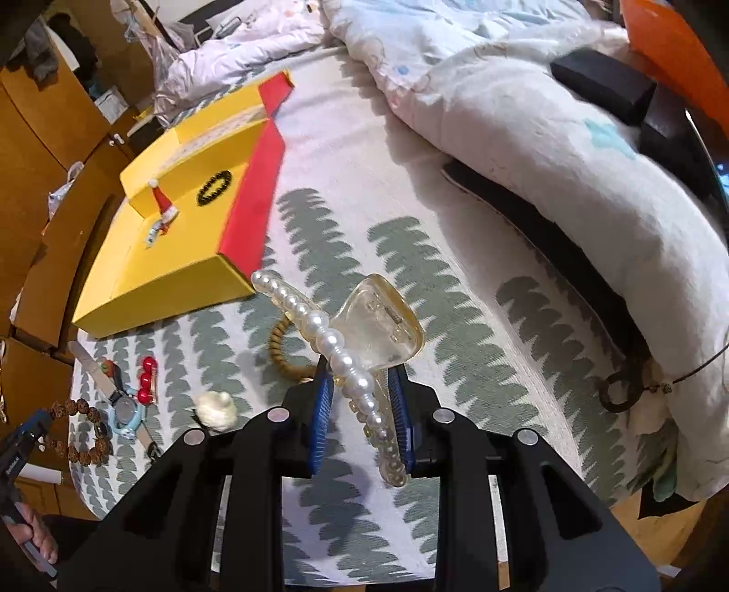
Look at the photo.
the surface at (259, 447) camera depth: 6.3 cm
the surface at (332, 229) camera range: 25.0 cm
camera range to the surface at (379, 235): 23.8 cm
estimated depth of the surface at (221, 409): 17.6 cm
